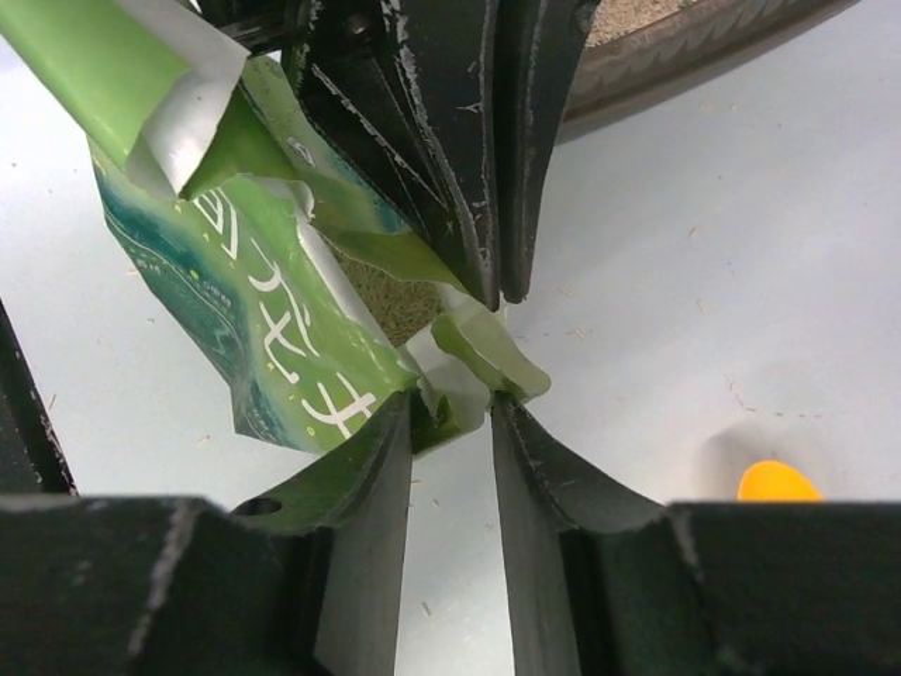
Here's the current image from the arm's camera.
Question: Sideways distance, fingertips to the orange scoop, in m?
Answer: From here, 0.180 m to the right.

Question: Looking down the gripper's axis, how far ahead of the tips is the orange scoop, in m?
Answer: The orange scoop is 0.048 m ahead.

